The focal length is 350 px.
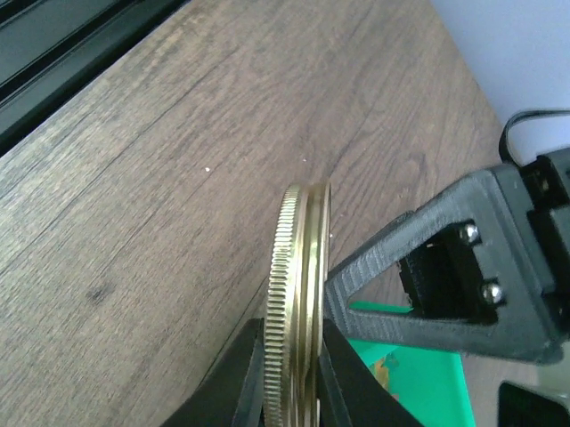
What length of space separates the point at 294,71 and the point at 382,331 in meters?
0.262

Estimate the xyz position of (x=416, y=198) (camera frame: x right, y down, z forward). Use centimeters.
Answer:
(15.5, -1.7, 40.4)

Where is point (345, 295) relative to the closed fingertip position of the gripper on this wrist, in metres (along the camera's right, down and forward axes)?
(0.021, -0.005, 0.030)

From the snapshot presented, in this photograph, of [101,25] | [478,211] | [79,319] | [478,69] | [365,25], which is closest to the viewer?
[478,211]

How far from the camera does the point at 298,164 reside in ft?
1.012

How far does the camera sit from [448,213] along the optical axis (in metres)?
0.122

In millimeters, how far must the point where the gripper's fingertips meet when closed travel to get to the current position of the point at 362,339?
39

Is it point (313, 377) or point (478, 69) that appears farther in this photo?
point (478, 69)

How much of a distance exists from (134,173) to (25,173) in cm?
5.9

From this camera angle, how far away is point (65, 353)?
0.195 metres

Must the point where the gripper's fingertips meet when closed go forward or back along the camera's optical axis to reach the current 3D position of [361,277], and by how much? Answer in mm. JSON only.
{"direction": "forward", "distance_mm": 30}

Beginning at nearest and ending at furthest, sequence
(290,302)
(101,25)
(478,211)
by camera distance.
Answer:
(290,302) < (478,211) < (101,25)

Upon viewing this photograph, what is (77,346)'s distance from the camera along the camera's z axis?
199 mm

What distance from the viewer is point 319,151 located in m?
0.324

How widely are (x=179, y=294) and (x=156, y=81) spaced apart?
0.491 feet

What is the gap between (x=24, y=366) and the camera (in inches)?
7.26

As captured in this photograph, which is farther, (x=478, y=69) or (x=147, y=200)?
(x=478, y=69)

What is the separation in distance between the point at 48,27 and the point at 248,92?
0.138 metres

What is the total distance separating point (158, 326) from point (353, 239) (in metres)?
0.192

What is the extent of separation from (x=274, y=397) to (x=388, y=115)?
0.370m

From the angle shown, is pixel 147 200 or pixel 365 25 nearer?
pixel 147 200

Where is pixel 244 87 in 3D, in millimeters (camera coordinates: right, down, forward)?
(-32, -104, 285)

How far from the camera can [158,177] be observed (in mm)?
237

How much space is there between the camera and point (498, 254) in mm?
118

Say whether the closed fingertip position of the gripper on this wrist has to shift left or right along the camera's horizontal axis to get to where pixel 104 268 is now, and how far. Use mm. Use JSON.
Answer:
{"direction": "left", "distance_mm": 111}

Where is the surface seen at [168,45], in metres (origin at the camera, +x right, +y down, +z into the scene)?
(-0.084, -0.123, 0.252)

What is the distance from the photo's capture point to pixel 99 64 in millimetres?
224
